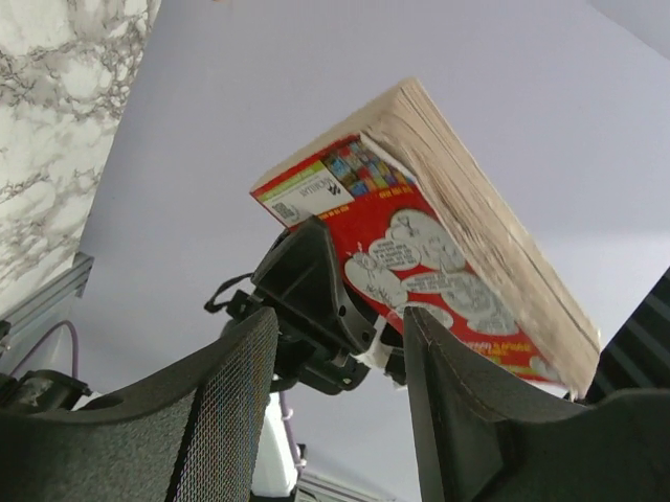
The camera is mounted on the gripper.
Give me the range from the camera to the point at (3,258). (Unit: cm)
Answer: Its depth is about 56.2 cm.
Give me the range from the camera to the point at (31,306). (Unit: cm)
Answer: Its depth is about 70.0 cm.
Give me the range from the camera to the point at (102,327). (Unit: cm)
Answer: Its depth is about 87.7 cm.
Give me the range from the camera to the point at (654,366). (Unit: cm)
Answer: Its depth is about 201.9 cm.
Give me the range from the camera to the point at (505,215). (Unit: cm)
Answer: Its depth is about 21.9 cm.
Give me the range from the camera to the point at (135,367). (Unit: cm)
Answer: Its depth is about 90.6 cm.
